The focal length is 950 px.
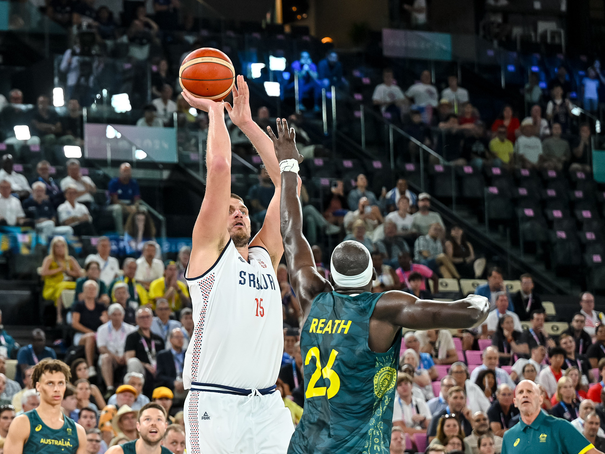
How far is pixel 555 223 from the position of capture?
18638 millimetres

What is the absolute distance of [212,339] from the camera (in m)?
5.45

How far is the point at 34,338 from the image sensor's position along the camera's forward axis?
12.1m

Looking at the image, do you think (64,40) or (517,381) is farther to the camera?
(64,40)

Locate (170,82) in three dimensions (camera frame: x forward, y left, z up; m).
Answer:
(19.13, 2.67, 2.91)

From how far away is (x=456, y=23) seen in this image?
25.8m

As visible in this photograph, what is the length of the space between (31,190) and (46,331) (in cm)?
255

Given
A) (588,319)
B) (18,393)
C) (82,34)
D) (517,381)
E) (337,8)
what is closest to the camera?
(18,393)

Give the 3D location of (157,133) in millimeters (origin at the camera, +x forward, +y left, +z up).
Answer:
(17032, 2623, 1684)

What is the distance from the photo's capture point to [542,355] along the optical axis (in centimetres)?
1415

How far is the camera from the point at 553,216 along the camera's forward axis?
18810 millimetres

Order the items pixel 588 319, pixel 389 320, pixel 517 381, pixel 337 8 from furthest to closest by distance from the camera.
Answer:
pixel 337 8 > pixel 588 319 > pixel 517 381 > pixel 389 320

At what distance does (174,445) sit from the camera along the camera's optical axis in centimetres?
883

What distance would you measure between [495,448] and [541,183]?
9.12 metres

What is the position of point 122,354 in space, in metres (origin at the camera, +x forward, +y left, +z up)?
(12.54, 2.39, -1.70)

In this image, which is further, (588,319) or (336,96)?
(336,96)

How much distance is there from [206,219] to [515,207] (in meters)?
13.9

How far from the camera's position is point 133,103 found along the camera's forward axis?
17717 mm

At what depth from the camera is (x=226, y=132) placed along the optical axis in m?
5.62

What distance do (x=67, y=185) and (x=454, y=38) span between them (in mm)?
12231

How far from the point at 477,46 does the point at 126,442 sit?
17560 millimetres

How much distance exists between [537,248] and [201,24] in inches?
371

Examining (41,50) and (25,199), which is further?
(41,50)
